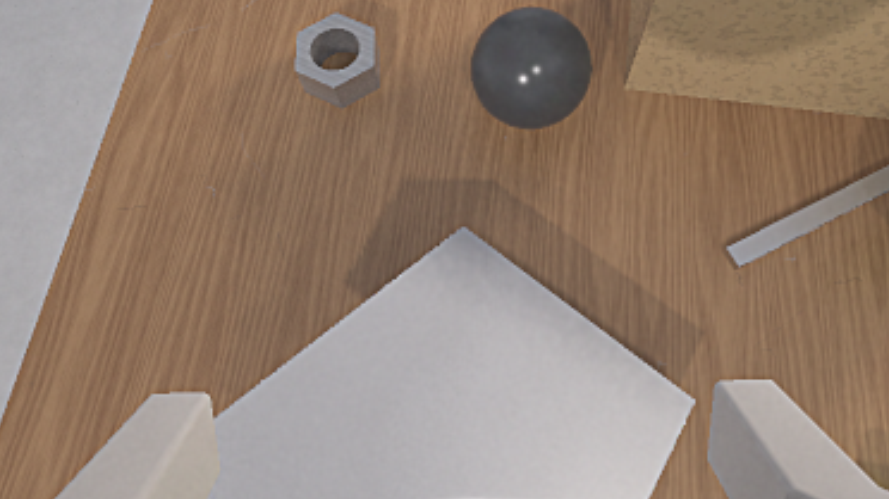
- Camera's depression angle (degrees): 71
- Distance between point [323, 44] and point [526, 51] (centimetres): 12
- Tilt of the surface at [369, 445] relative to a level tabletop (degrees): 34
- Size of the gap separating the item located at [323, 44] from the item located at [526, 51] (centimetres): 5
